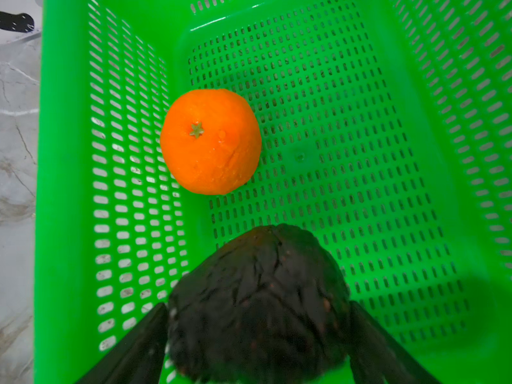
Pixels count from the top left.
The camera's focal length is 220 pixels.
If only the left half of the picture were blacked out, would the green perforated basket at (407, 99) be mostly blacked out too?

no

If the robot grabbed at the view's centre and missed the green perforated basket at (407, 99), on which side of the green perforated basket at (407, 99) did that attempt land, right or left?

left

